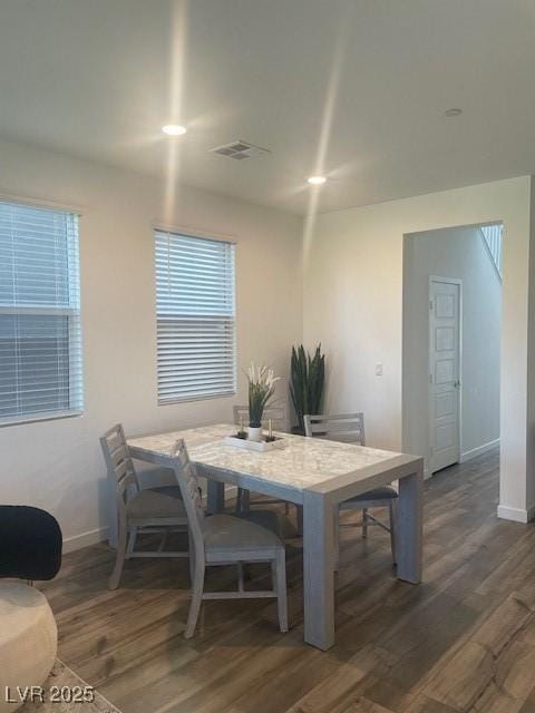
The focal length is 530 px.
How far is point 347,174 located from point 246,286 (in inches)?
53.3

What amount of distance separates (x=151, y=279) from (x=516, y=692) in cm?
325

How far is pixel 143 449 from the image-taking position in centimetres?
329

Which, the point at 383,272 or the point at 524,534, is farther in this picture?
the point at 383,272

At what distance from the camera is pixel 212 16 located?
195 centimetres

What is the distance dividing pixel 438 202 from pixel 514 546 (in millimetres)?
2651

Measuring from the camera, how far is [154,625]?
2600 mm

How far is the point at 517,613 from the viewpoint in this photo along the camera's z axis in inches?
106

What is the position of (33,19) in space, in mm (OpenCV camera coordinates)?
(-866, -1251, 1965)

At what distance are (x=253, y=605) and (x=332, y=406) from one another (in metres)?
2.55

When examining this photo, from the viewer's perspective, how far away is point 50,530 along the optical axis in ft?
7.22

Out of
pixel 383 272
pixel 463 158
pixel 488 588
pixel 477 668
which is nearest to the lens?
pixel 477 668

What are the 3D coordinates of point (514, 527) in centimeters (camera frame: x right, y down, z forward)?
(181, 125, 388)

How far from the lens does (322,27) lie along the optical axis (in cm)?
202

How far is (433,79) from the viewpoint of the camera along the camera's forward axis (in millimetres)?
2430

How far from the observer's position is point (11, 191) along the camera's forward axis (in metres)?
3.19

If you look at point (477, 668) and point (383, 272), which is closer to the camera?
point (477, 668)

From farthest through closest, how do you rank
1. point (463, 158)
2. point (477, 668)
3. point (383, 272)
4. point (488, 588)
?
point (383, 272) → point (463, 158) → point (488, 588) → point (477, 668)

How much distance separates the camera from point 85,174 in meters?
3.55

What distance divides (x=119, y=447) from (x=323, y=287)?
2.74 meters

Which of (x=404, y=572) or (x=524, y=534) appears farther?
(x=524, y=534)

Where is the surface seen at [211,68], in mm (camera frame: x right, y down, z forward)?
(-247, -1265, 2324)

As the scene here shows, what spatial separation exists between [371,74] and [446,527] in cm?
308
